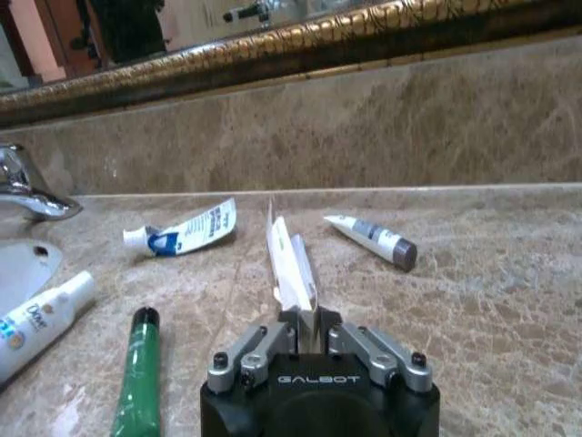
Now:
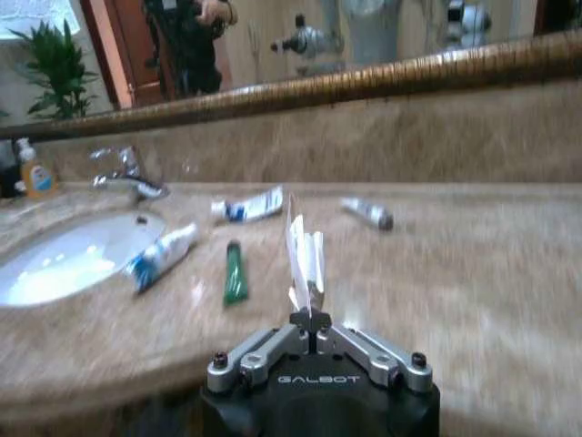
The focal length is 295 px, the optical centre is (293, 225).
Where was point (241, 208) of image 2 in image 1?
[173, 237]
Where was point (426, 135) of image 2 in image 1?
[449, 110]
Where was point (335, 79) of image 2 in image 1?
[310, 28]
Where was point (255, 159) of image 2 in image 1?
[199, 157]
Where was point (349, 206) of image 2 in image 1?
[340, 225]
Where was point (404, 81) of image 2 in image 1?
[419, 22]
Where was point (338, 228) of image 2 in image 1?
[326, 266]
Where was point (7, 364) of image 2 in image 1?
out of view
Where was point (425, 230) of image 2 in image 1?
[470, 265]
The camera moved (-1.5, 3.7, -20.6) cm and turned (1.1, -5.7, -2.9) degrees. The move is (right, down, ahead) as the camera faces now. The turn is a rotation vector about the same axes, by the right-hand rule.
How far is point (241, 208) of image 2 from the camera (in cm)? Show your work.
Match in image 1: (173, 237)
Lens distortion: small
With the camera's turn undone = (173, 237) rotated by (-1.1, 5.7, 2.9) degrees = (205, 237)
Shift in x = 205 - 241 = -36 px
Pixels from centre = 205 - 293 = -88 px
Depth = (focal length * move right - pixels from centre * move ahead) / shift = (295 * (-1.5) - (-88) * (-20.6)) / (-36) = (-442.5 - 1812.8) / (-36) = -2255.3 / (-36) = 62.6 cm
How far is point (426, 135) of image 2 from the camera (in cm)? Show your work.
Match in image 1: (449, 110)
Lens distortion: small, but non-square pixels can throw off triangulation
Depth by eye ~ 54.9 cm
